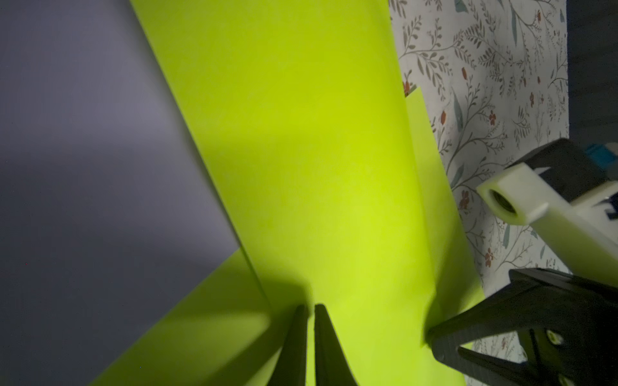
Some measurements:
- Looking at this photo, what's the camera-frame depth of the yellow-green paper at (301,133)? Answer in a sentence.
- From the lens, the yellow-green paper at (301,133) is about 90 mm away.
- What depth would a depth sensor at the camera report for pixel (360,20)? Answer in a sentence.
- Pixel (360,20) is at a depth of 105 mm.
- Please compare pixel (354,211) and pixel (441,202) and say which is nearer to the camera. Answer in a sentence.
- Comparing how far pixel (354,211) and pixel (441,202) are from the camera, the nearer is pixel (354,211).
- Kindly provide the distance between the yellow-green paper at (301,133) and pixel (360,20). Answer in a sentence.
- A straight line from the yellow-green paper at (301,133) to pixel (360,20) would be 64 mm long.
